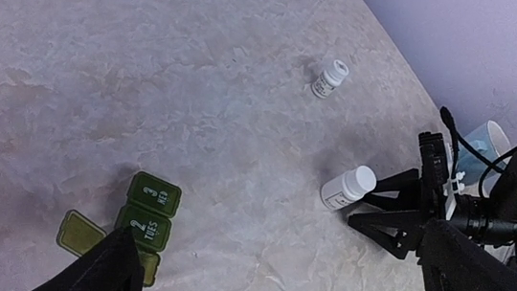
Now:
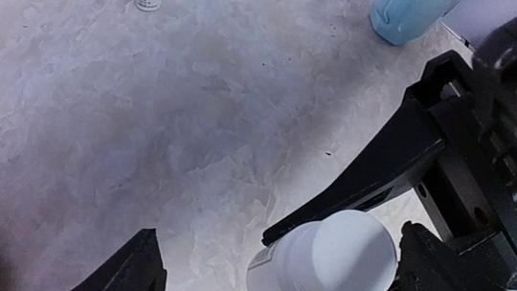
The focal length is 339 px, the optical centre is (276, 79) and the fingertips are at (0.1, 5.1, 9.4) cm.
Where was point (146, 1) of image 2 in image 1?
[323, 90]
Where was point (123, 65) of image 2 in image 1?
[299, 126]
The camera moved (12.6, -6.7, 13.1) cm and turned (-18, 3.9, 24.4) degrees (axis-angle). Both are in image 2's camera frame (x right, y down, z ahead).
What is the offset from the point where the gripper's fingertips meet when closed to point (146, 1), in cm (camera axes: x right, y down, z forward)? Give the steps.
Same point in image 1: (323, 90)
Lens distortion: too large to triangulate
Depth by eye ~ 29.7 cm
Right of the camera ~ -12.3 cm
Down from the camera ~ -7.3 cm
From the fingertips = (right, down, depth) - fingertips = (-12.3, -7.3, 29.7) - (0.1, 5.1, 9.4) = (-12.4, -12.4, 20.3) cm
Would the fingertips close on that exact spot? no
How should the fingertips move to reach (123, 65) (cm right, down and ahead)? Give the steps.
Same point in image 1: (299, 126)
Lens distortion: too large to triangulate
Depth by eye ~ 27.3 cm
Right of the camera ~ -13.2 cm
Down from the camera ~ -1.2 cm
From the fingertips = (right, down, depth) - fingertips = (-13.2, -1.2, 27.3) - (0.1, 5.1, 9.4) = (-13.3, -6.3, 17.9) cm
Would the fingertips close on that exact spot? no
